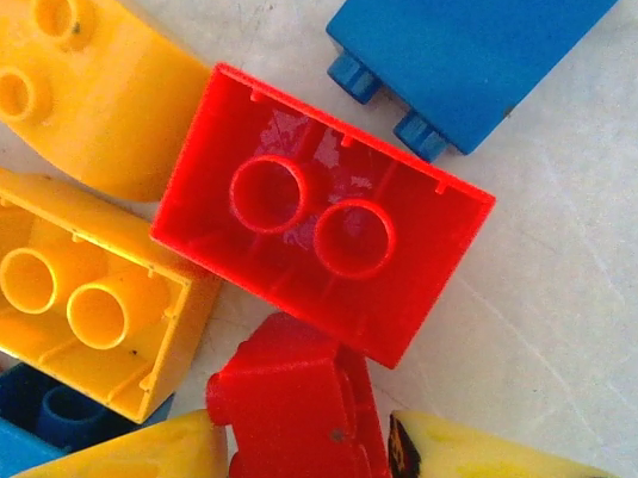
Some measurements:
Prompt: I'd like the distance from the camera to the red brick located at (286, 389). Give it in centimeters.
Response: 7.1 centimeters

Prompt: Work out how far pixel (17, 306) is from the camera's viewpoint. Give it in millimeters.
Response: 88 millimeters

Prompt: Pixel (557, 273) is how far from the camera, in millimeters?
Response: 92 millimeters

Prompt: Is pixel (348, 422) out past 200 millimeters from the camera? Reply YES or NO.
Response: NO

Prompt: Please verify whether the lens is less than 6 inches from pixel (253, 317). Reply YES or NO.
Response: YES

